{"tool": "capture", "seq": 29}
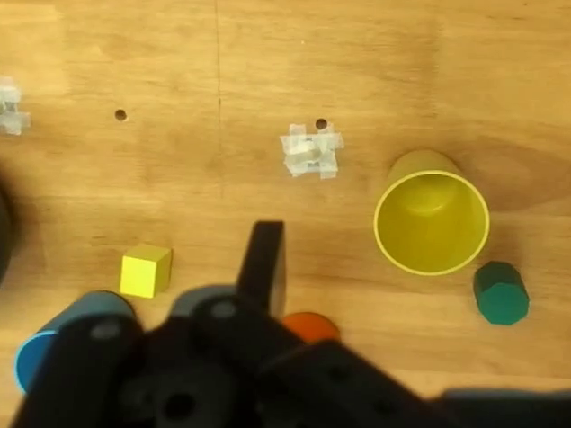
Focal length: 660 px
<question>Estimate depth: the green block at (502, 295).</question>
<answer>The depth is 0.511 m.</answer>
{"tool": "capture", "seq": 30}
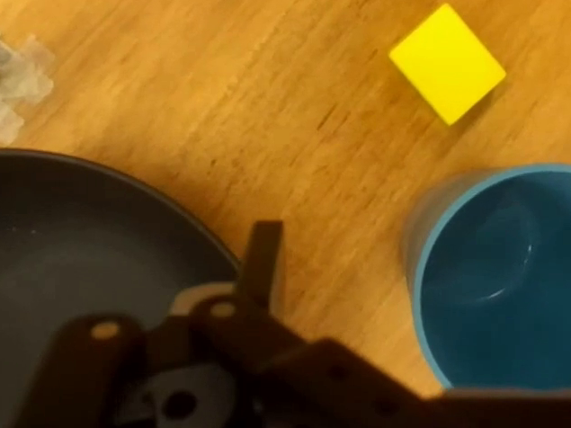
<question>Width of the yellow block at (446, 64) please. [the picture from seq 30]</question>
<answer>Around 0.035 m, I'd say.</answer>
